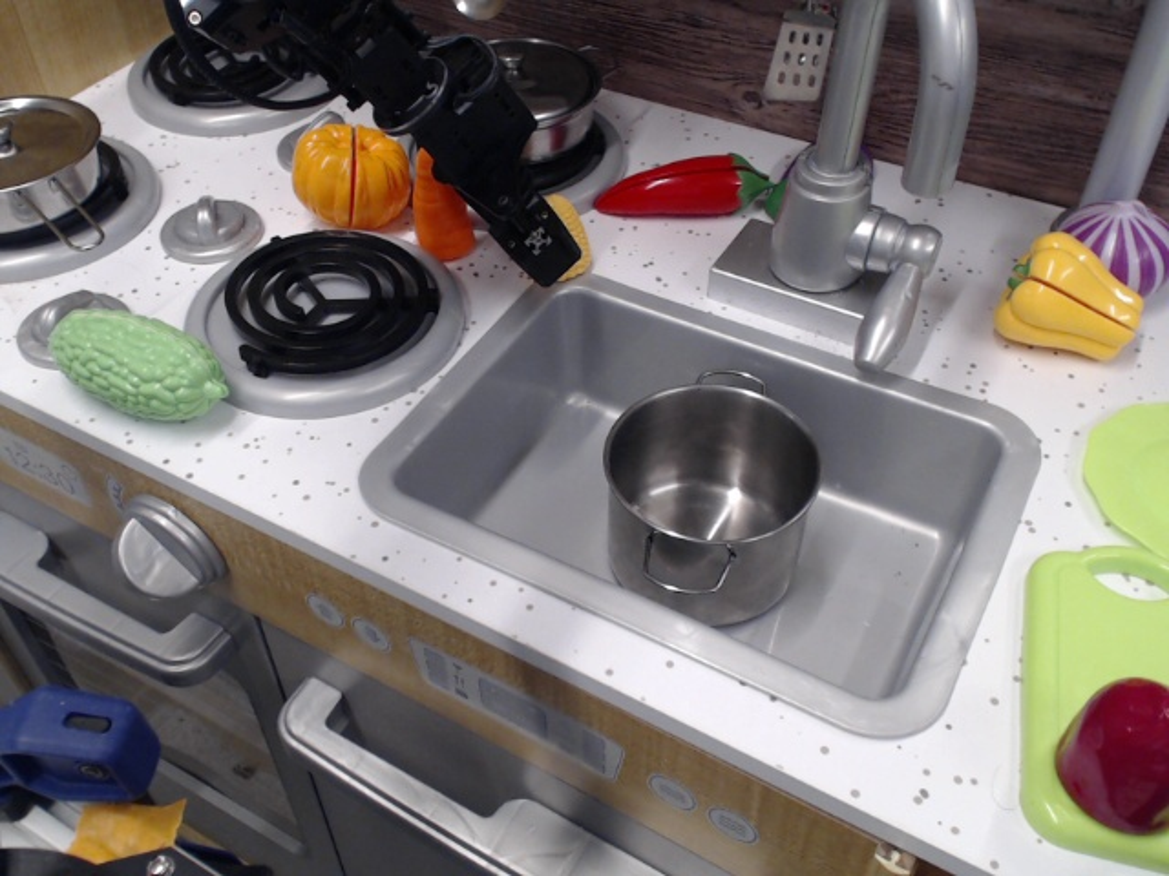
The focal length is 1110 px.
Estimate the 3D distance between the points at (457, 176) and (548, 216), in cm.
4.5
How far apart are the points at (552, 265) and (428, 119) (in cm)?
9.6
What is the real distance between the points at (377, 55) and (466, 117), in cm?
4.9
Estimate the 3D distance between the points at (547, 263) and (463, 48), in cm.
10.6
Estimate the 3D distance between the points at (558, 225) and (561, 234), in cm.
0.9
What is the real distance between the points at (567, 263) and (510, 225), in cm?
4.8
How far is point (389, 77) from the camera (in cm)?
46.6
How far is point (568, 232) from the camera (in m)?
0.521
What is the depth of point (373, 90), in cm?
46.7
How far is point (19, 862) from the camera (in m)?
0.260
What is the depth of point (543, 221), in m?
0.508
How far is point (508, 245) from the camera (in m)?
0.507
